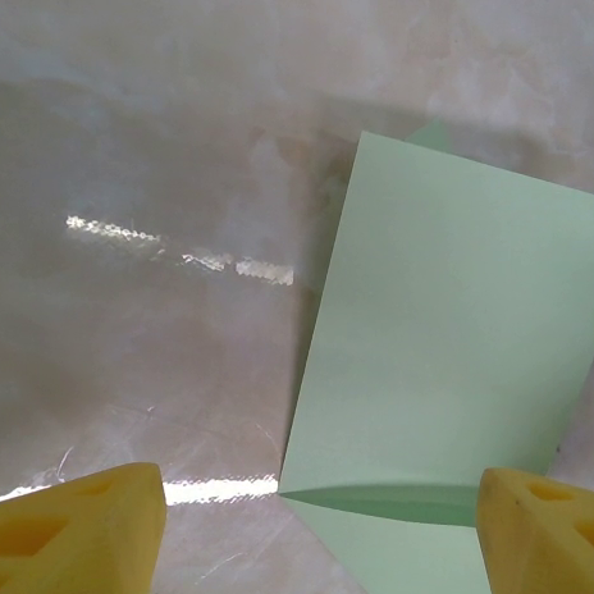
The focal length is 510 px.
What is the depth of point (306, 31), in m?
0.122
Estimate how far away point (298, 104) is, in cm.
12.4
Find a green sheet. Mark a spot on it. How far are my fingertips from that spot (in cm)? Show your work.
Where the fingertips would meet: at (322, 490), depth ≈ 9.4 cm
Green sheet: at (456, 315), depth ≈ 15.2 cm
Forward = object depth − fingertip depth = 15.2 − 9.4 = 5.8 cm
Right of the fingertips ≈ 4.1 cm
Down from the fingertips ≈ -3.1 cm
Total distance = √(forward² + right² + down²) = √(5.8² + 4.1² + (-3.1)²) = 7.7 cm
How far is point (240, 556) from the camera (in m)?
0.140
